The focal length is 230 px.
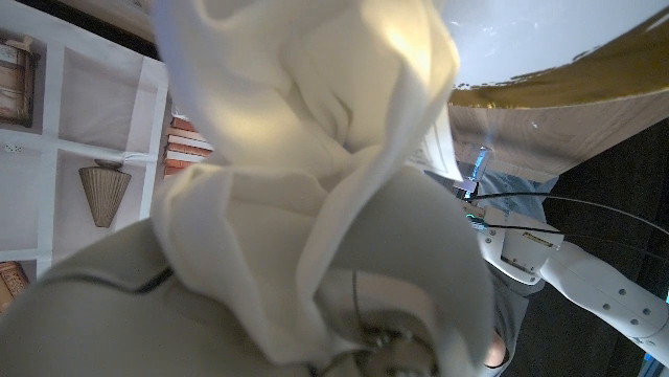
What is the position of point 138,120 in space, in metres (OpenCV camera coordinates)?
(-0.389, -0.137, 0.471)

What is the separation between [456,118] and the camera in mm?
307

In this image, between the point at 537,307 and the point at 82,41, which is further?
the point at 537,307

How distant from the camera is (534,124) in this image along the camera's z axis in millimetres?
236

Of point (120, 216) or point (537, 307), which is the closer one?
point (120, 216)

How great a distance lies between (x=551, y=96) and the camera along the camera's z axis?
5.58 inches

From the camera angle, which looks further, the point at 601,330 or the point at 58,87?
the point at 601,330

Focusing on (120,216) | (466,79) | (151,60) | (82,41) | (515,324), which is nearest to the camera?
(466,79)

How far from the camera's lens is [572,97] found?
0.433 ft

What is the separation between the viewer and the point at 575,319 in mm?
1191

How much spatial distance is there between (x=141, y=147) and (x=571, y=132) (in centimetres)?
68.9

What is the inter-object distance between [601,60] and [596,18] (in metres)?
0.03

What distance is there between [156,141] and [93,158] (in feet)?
0.35

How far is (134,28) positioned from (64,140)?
22.6 centimetres

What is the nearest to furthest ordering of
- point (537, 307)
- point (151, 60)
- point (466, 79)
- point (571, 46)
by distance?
point (571, 46), point (466, 79), point (151, 60), point (537, 307)

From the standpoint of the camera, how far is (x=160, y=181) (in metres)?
0.54

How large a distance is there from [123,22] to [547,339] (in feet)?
6.71

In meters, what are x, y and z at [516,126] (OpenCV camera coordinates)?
(0.209, -0.070, 0.259)

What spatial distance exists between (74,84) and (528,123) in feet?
2.21

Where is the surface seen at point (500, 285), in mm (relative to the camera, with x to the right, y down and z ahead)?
(725, 359, 988)

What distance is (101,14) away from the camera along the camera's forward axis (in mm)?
357

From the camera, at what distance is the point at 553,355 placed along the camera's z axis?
126.3cm

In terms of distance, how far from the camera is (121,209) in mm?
503
